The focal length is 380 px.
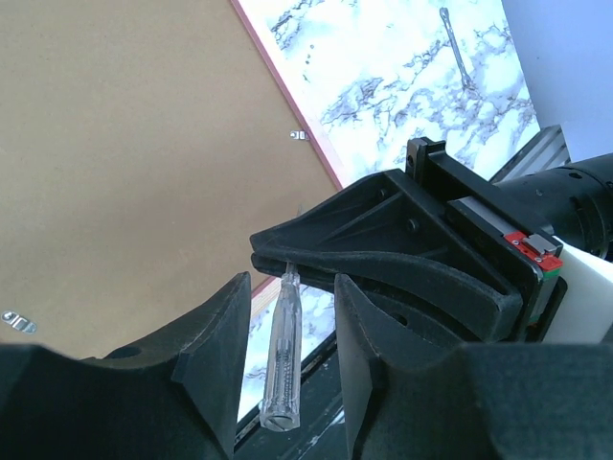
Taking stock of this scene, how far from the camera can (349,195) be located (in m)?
0.20

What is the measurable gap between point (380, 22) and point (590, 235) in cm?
38.0

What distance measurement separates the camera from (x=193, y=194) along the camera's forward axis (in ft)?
1.07

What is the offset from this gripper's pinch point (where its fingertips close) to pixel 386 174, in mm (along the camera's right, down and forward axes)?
(46, -50, 45)

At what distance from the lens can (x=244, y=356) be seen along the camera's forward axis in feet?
0.43

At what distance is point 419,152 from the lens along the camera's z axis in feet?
0.59

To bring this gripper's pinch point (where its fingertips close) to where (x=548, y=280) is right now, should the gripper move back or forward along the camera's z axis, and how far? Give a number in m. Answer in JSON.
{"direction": "back", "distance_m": 0.022}

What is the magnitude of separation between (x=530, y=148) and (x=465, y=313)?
1.965ft

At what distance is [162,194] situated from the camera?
1.021ft

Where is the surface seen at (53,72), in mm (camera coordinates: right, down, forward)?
(-186, -118, 269)

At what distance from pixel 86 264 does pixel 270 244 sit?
0.588ft

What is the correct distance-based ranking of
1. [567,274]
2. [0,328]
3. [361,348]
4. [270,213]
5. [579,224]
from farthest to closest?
[270,213]
[0,328]
[579,224]
[567,274]
[361,348]

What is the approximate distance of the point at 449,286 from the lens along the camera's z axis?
0.466 ft

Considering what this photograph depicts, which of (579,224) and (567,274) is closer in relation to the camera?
(567,274)

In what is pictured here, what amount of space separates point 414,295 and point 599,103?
0.64 meters

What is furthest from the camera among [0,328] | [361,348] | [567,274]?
[0,328]

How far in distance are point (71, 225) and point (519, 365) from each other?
0.31 meters

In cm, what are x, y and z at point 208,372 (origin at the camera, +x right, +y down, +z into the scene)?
(-2.3, 3.1, 8.3)

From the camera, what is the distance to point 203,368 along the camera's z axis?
8.0 cm

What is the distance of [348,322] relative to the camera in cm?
10.0

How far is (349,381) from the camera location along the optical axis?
0.09 metres

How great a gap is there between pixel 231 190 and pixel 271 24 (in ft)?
0.57

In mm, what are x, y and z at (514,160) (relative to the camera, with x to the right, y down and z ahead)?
(330, -119, 599)

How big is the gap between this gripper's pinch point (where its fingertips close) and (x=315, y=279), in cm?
3.4

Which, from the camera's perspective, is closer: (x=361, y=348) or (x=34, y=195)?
(x=361, y=348)

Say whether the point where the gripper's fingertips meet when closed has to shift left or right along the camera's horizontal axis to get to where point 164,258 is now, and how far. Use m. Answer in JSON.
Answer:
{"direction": "left", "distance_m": 0.115}
